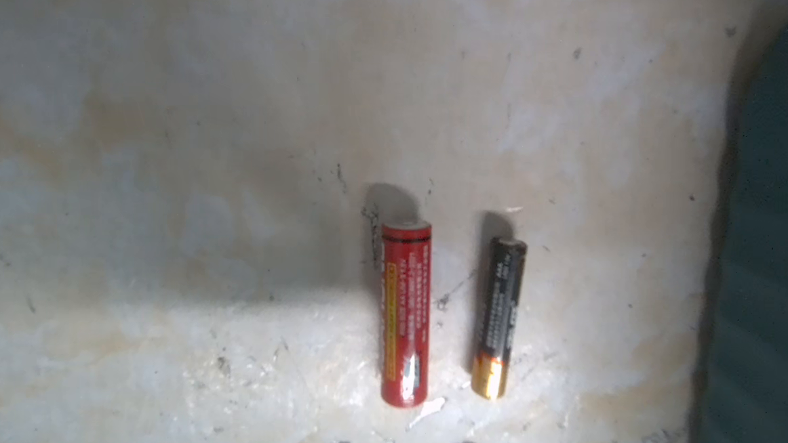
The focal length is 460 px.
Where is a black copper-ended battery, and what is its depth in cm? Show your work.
Pixel: (506, 248)
Edges: (486, 398), (509, 239)
Apparent span = sqrt((509 - 486)^2 + (398 - 239)^2) = 161 px
Actual span ≈ 4.4 cm
Distance = focal length * actual span / apparent span = 460 * 4.4 / 161 = 12.6 cm
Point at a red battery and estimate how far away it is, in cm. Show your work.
Pixel: (407, 237)
Edges: (404, 407), (406, 223)
Apparent span = sqrt((406 - 404)^2 + (407 - 223)^2) = 184 px
Actual span ≈ 4.8 cm
Distance = focal length * actual span / apparent span = 460 * 4.8 / 184 = 12.0 cm
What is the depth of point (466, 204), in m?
0.127
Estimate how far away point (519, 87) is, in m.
0.122
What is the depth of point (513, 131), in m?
0.125
